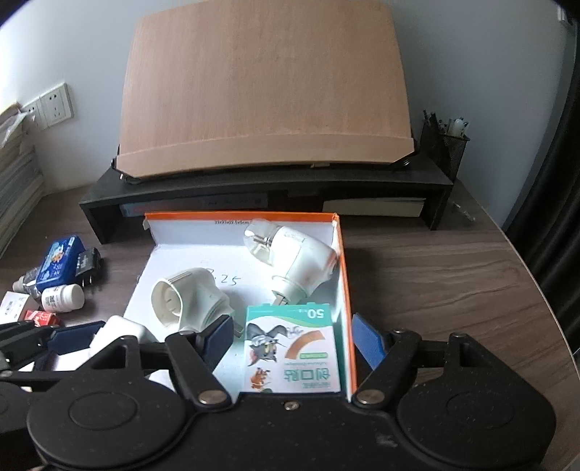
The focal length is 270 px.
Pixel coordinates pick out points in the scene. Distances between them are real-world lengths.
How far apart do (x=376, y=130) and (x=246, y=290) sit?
241 mm

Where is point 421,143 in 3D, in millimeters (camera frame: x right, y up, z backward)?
(241, 206, -433)

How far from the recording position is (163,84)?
0.27 m

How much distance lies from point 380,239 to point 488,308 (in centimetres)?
16.0

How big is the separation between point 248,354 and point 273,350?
0.02m

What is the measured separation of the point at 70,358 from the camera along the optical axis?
0.17 meters

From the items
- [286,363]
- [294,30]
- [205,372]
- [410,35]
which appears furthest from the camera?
[410,35]

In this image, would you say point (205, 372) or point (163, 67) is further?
point (163, 67)

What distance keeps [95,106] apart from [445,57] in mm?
660

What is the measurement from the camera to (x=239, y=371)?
0.678 ft

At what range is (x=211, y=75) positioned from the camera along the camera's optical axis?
0.28 m

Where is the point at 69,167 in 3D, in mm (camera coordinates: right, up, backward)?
(-503, 194, -433)

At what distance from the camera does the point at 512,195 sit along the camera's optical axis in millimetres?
549

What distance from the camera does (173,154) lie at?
0.916 ft

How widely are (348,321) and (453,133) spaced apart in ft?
1.25

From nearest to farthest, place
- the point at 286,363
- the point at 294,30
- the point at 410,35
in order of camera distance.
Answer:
the point at 286,363, the point at 294,30, the point at 410,35

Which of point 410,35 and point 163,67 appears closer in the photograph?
point 163,67

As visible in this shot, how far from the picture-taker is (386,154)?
289 millimetres

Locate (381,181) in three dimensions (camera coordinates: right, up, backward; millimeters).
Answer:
(100, 80, -281)

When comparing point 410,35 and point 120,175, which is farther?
point 410,35

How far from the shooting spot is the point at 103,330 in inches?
5.59

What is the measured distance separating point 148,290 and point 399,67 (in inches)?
16.43

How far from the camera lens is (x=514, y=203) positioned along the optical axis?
566 mm
